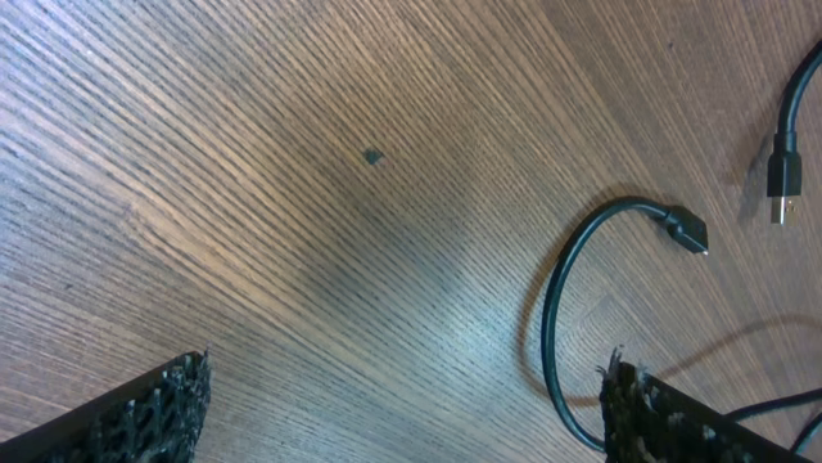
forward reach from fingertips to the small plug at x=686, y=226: 96 mm
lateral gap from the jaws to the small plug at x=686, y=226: 123 mm right
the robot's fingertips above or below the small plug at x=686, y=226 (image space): below
